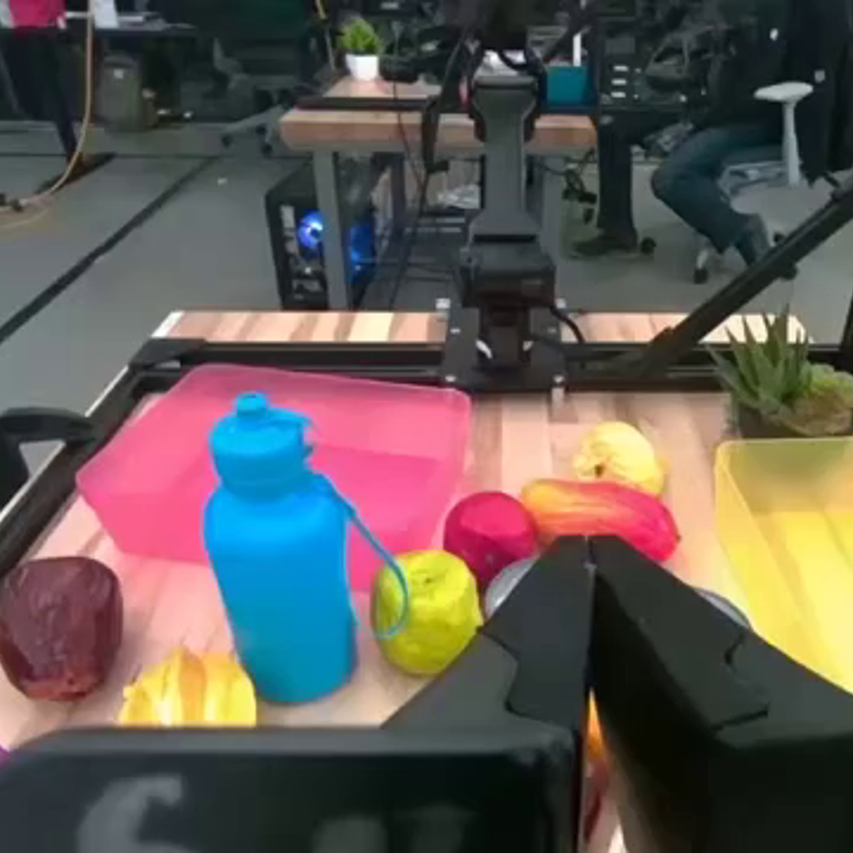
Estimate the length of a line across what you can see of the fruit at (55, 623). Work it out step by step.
Actual size ≈ 8.3 cm
Opposite edges: (55, 558), (55, 697)
Apparent size = 697 - 558 = 139 px
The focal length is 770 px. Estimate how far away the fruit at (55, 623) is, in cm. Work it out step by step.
Distance = focal length * actual size / apparent size = 770 * 8.3 / 139 = 46.0 cm
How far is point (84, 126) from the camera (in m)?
4.015
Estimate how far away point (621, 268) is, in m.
3.114
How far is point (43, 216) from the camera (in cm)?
358.8
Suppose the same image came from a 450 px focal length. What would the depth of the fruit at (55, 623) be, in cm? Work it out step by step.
Distance = focal length * actual size / apparent size = 450 * 8.3 / 139 = 26.9 cm
